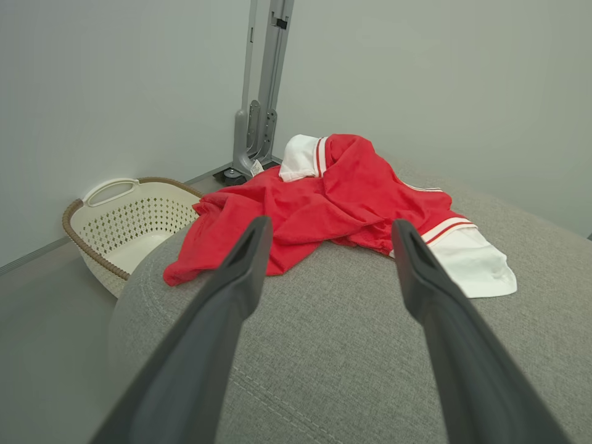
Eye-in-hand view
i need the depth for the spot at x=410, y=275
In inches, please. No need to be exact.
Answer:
It's 3in away.
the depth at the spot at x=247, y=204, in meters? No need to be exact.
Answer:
Estimated at 0.29m.
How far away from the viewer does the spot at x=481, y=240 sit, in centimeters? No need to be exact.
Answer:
Maybe 32cm.
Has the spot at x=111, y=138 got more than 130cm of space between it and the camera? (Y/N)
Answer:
N
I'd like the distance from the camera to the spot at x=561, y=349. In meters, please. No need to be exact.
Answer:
Somewhere near 0.24m.
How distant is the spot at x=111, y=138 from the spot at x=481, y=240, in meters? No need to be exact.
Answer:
Around 0.62m.
